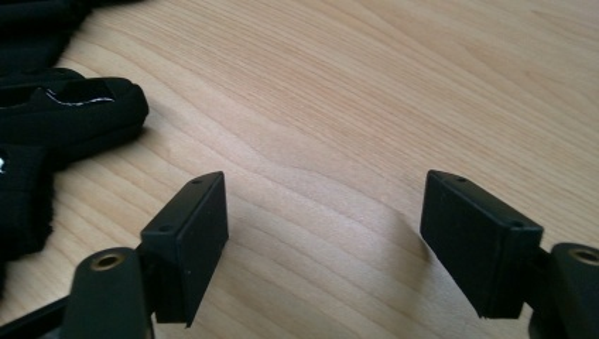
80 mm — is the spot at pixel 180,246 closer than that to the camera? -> yes
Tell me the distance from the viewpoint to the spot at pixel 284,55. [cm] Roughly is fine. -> around 15 cm
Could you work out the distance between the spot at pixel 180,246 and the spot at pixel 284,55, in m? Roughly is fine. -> around 0.12 m
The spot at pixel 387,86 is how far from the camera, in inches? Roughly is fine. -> around 6 in
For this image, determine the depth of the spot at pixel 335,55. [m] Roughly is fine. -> around 0.15 m
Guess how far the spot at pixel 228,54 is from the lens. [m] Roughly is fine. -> around 0.15 m
